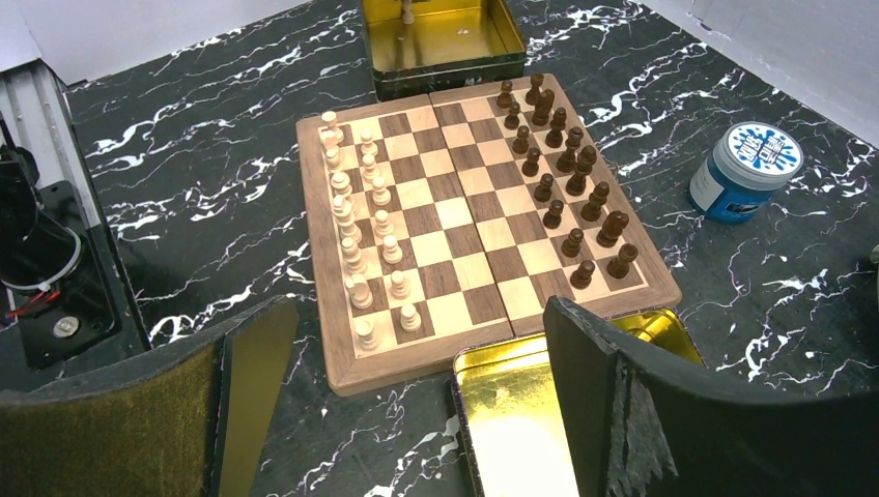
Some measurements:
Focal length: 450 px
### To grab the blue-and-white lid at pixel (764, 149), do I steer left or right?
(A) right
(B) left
A

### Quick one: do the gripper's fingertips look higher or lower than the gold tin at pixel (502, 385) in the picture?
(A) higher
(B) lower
A

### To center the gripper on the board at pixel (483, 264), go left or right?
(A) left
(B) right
B

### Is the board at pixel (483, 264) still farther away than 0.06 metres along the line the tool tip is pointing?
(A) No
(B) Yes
B

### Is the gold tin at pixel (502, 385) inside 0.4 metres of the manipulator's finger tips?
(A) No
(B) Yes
B

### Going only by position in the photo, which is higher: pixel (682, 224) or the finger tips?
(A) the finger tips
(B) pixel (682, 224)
B

